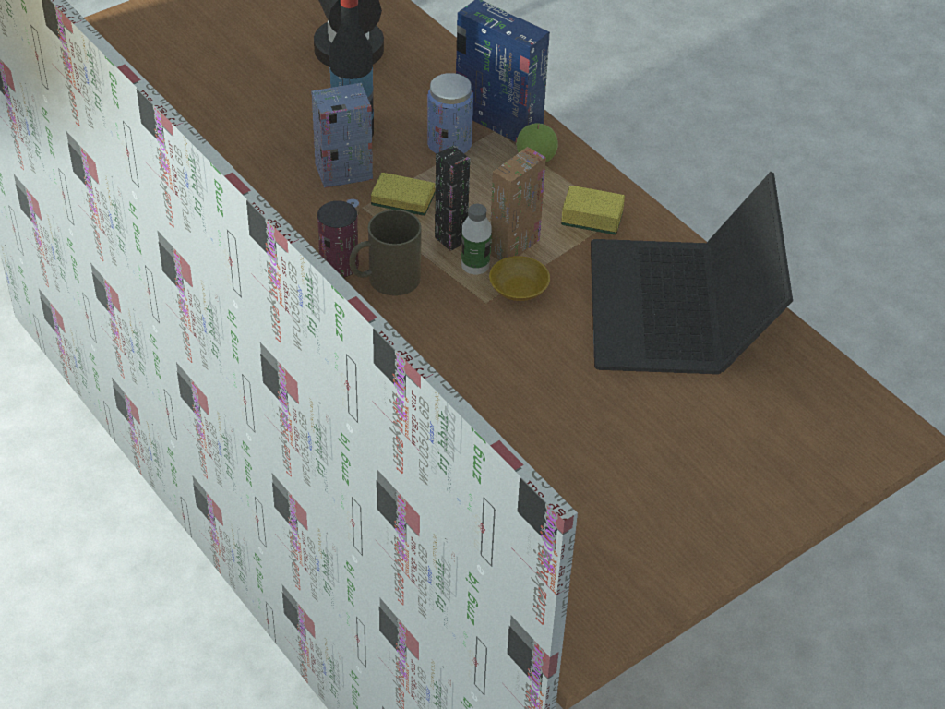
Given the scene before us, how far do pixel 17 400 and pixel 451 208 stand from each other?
122.8cm

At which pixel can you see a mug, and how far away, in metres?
[391,253], 2.798 metres

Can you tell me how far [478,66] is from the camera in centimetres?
309.8

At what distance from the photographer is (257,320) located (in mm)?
2536

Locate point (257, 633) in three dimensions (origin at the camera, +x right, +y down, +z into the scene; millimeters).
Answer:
(-405, 524, 3218)

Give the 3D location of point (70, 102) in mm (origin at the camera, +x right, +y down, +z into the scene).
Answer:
(-659, -414, 2808)

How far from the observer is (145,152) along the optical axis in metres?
2.618

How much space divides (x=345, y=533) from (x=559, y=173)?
0.843 meters

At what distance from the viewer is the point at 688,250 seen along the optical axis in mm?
2944

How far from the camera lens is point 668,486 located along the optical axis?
2.599 meters

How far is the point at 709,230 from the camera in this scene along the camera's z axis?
4.032 metres

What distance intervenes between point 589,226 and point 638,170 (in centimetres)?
122.9

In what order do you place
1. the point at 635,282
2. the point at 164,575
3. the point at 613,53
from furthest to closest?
1. the point at 613,53
2. the point at 164,575
3. the point at 635,282

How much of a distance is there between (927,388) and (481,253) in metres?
1.296

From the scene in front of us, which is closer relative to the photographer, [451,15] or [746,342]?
[746,342]

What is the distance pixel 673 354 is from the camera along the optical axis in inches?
109.17

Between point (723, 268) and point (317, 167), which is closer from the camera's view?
point (723, 268)

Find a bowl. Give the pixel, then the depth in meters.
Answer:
(520, 278), 2.898 meters

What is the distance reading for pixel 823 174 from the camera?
4183mm
